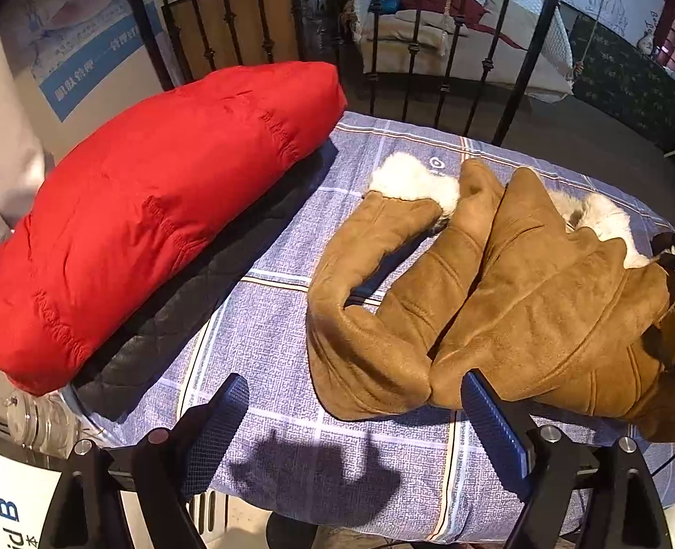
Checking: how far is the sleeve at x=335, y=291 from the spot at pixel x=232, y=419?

0.18 m

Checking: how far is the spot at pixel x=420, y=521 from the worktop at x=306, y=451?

0.15 m

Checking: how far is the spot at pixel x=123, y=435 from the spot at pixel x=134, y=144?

0.38 m

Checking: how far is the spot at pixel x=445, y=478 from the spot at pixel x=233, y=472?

0.24 m

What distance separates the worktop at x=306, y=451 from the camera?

0.28 m

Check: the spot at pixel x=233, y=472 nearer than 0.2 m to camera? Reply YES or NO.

NO

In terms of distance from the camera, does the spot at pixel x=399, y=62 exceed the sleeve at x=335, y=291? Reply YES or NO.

YES

